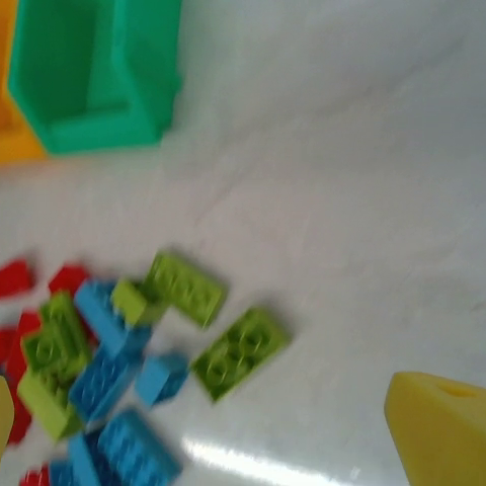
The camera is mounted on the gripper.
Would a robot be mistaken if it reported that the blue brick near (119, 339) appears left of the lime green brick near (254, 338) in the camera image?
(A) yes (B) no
B
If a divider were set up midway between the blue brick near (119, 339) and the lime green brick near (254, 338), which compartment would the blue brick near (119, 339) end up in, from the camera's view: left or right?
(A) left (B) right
A
